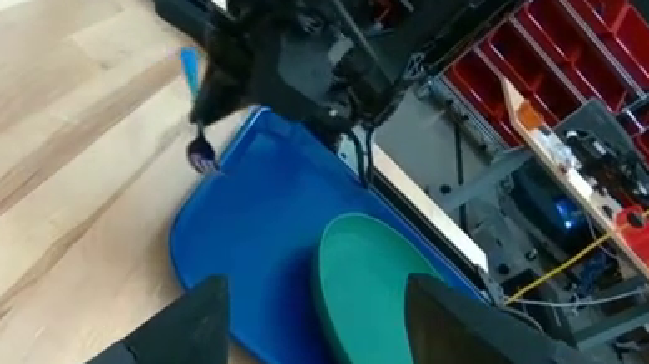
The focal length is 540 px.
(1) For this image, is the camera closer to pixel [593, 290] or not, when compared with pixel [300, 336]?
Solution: No.
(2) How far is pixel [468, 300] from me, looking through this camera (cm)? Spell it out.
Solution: Nine centimetres.
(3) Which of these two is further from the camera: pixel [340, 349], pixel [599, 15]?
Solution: Pixel [599, 15].
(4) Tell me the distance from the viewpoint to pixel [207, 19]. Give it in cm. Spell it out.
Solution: Thirty-six centimetres.
